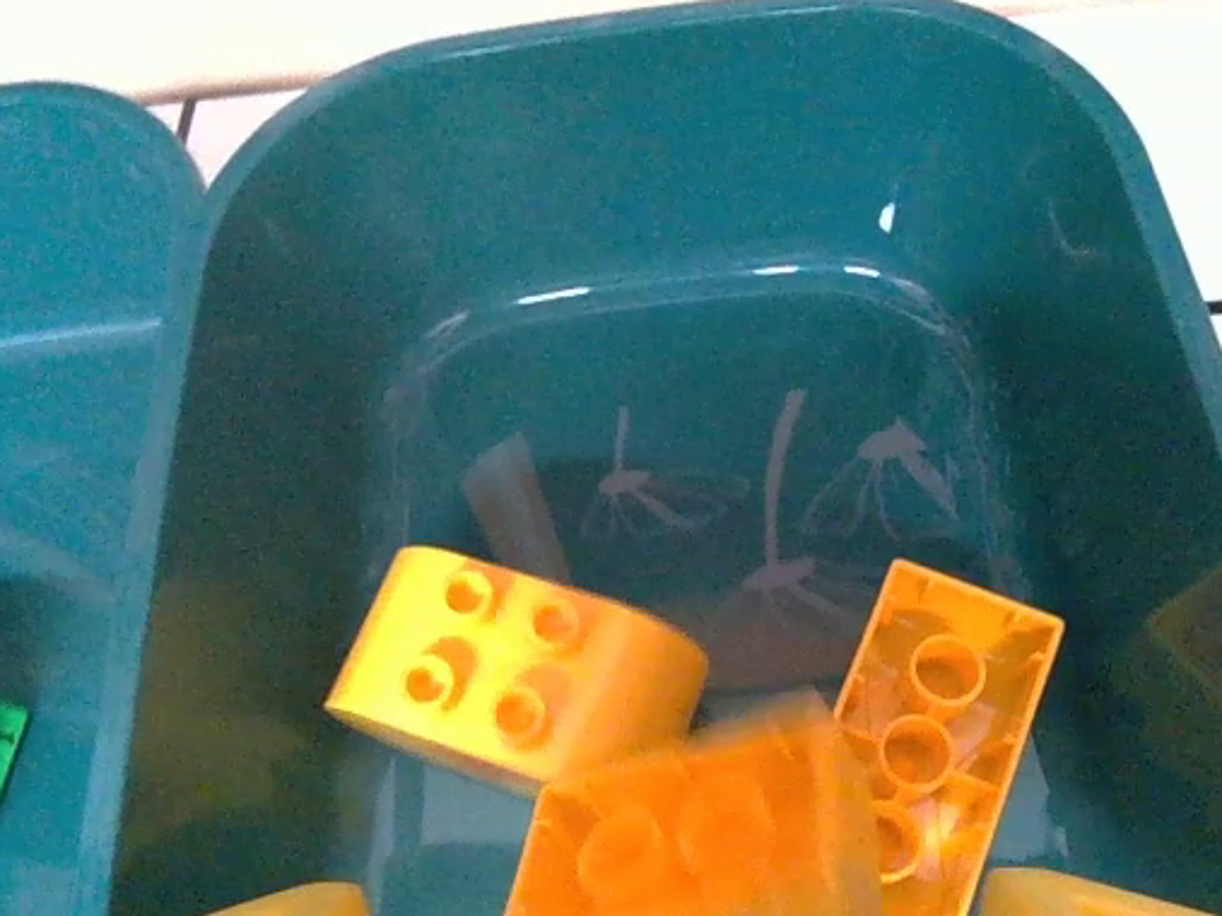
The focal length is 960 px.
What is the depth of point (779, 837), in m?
0.12
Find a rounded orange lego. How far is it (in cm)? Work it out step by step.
Position in the image: (512, 671)
Edges: (362, 627), (682, 734)
Apparent size = √((682 - 362)² + (734 - 627)²) = 337 px
Real size ≈ 5.9 cm
Depth = focal length · real size / apparent size = 960 · 5.9 / 337 = 16.8 cm
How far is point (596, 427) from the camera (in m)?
0.22
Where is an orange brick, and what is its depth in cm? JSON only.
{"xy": [700, 893], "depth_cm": 12.2}
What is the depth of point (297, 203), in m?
0.18
